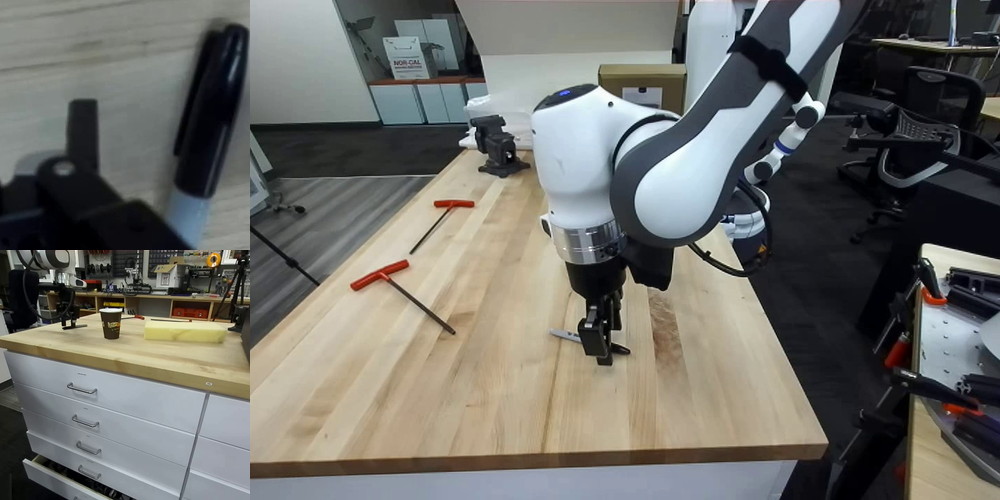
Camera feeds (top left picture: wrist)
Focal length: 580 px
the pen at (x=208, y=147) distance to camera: 6.7 inches.
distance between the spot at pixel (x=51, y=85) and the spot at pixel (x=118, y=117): 0.9 inches.
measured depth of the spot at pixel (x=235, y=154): 7.2 inches.
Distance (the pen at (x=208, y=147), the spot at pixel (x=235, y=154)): 0.7 inches.
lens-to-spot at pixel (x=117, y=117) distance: 7.0 inches.
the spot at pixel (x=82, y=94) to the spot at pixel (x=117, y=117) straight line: 0.5 inches.
